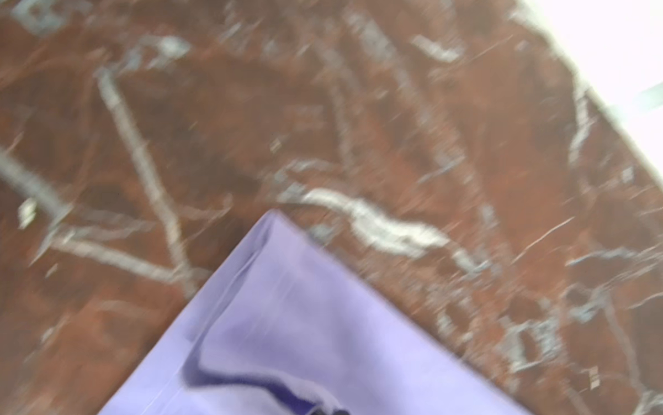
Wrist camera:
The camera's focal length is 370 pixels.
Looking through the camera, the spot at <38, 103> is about 155 millimetres away.
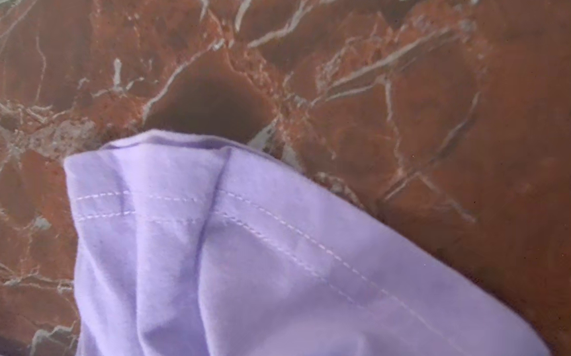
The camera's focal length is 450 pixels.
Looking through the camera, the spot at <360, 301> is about 113 millimetres away.
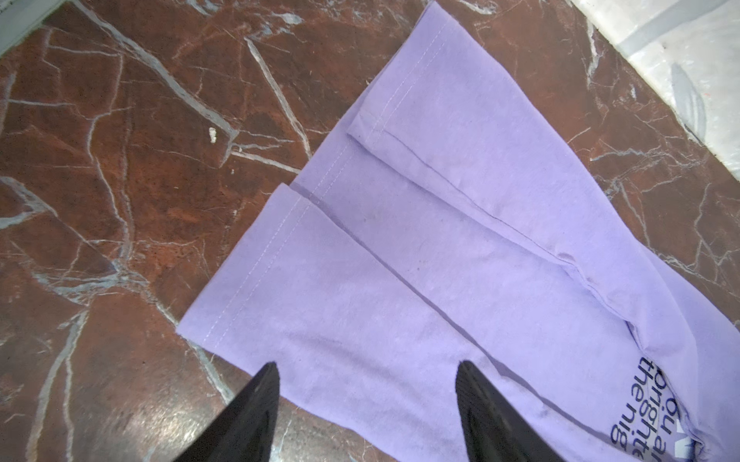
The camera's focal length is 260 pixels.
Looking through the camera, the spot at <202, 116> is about 155 millimetres away.
